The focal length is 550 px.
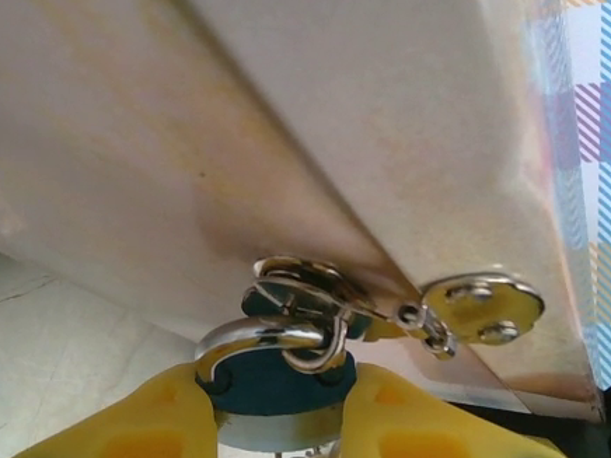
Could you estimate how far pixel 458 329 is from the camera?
0.081m

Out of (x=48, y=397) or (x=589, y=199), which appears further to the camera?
(x=589, y=199)

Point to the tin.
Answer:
[188, 95]

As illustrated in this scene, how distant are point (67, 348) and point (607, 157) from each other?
0.628 metres

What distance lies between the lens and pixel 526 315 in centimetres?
7.6

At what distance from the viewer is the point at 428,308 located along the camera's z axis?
0.078 metres

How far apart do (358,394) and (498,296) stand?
2.5 cm

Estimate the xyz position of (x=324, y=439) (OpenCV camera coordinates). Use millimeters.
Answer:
(3, 34, 91)

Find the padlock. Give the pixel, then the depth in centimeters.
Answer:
(273, 395), 8.4 centimeters

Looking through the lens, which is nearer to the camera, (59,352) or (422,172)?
(422,172)

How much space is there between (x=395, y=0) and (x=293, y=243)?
4.0cm

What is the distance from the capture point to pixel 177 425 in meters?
0.072

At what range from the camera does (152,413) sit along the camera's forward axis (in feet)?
0.246

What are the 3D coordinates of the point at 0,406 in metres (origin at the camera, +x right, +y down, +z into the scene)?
(-0.064, 0.037, 0.114)

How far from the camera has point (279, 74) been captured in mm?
45

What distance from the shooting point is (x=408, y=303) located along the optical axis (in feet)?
0.268

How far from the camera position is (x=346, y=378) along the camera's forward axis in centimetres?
8.6

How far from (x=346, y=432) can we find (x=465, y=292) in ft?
0.077

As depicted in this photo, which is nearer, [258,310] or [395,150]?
[395,150]
